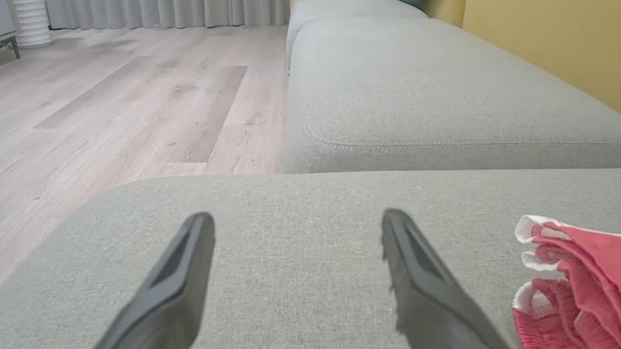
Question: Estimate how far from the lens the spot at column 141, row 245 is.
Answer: Around 0.35 meters.

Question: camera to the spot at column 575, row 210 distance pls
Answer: Around 0.38 meters.

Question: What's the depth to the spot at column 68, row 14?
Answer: Around 3.59 meters.

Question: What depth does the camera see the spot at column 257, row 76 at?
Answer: Around 2.22 meters.

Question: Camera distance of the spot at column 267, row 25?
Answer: Around 3.66 meters.

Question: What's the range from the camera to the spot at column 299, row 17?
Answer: Around 1.81 meters.

